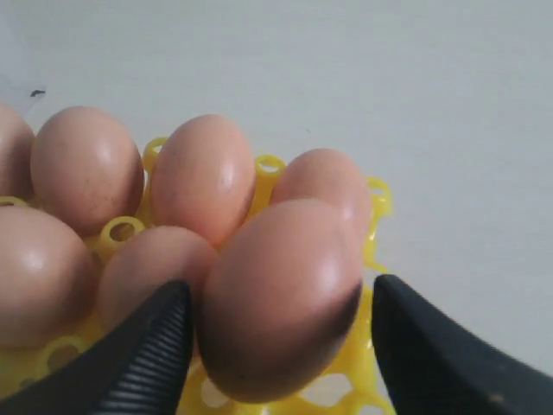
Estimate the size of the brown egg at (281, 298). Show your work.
Real size ≈ 5.7 cm
Endpoints: (227, 394), (333, 207)
Apparent size = √((333 − 227)² + (394 − 207)²) = 215 px
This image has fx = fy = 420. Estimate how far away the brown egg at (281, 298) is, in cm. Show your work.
Depth = focal length × real size / apparent size = 420 × 5.7 / 215 = 11.1 cm
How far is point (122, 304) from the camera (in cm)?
12.6
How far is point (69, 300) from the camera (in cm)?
14.2
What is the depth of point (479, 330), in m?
0.199
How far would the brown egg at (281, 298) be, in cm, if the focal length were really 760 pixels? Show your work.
Depth = focal length × real size / apparent size = 760 × 5.7 / 215 = 20.1 cm
